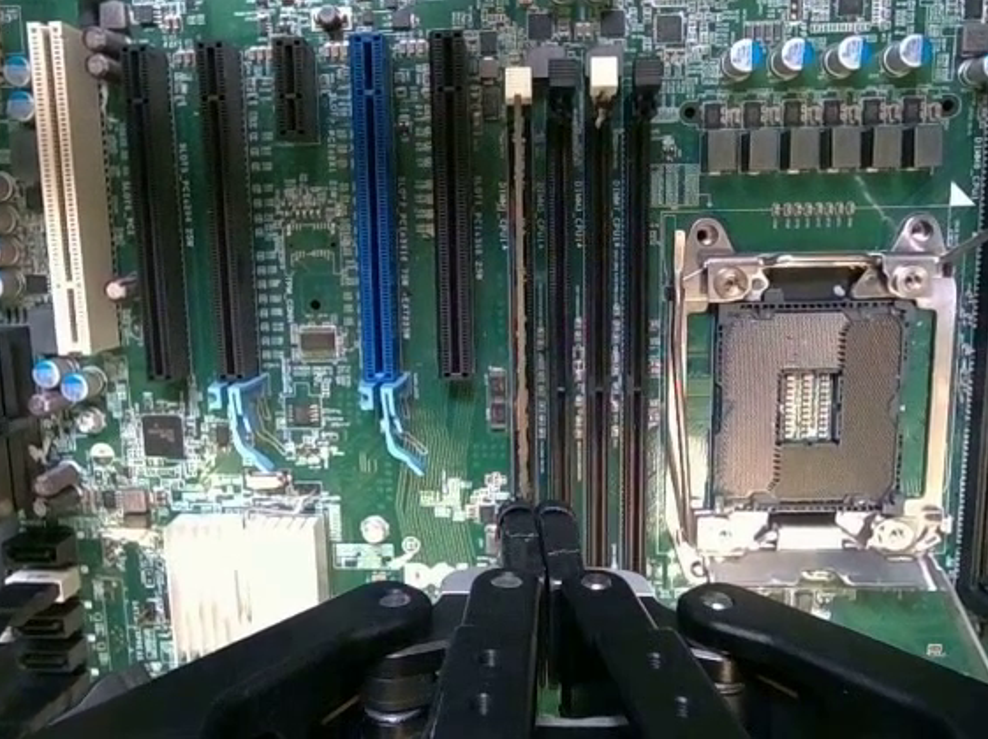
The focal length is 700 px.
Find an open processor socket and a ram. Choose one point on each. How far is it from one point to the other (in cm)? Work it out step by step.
Open processor socket: pixel (812, 405), depth ≈ 18.9 cm
Ram: pixel (523, 280), depth ≈ 18.6 cm
Difference across the image ≈ 8.6 cm
Depth difference = 18.9 - 18.6 = 0.3 cm
Straight-line distance = √(difference across the image² + depth difference²) = √(8.6² + 0.3²) = 8.6 cm
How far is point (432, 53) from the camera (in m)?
0.18
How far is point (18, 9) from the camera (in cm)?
18.7
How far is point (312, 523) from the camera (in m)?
0.19
